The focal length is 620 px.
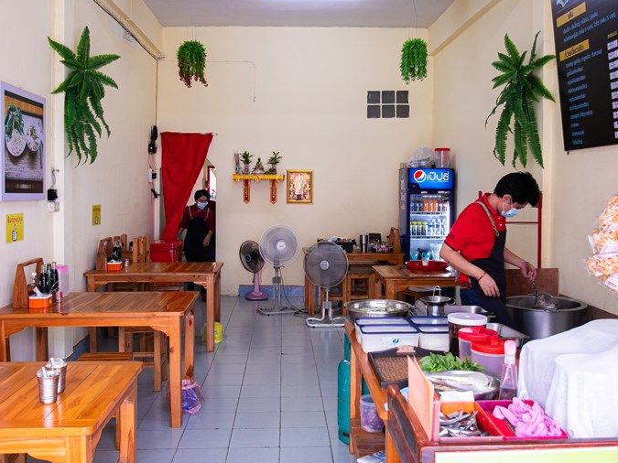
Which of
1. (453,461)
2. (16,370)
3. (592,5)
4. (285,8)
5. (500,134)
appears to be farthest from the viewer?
(285,8)

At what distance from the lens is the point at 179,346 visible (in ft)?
14.6

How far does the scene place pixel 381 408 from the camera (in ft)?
8.62

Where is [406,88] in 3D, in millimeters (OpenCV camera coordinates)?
(1541, -2252, 9597)

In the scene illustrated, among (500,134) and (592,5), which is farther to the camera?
(500,134)

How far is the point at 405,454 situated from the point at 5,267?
11.7 feet

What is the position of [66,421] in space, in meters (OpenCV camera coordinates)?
(-0.91, 0.71, 2.44)

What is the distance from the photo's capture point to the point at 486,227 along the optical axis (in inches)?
175

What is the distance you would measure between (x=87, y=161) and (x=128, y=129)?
186cm

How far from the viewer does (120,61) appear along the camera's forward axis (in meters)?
7.32

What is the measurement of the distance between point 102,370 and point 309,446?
5.77 ft

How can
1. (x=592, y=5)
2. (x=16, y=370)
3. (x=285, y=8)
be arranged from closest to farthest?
1. (x=16, y=370)
2. (x=592, y=5)
3. (x=285, y=8)

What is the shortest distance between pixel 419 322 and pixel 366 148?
656cm

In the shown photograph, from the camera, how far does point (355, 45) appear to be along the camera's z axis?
31.3ft

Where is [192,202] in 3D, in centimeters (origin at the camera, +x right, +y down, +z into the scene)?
(-177, -45, 955)

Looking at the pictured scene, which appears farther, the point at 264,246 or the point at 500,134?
the point at 264,246

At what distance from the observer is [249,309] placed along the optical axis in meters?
9.02

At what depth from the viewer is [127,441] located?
303 centimetres

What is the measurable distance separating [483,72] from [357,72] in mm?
2963

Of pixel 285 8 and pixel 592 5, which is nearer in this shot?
pixel 592 5

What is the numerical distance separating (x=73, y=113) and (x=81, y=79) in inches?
11.7

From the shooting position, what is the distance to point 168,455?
4198 millimetres

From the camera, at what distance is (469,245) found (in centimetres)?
454
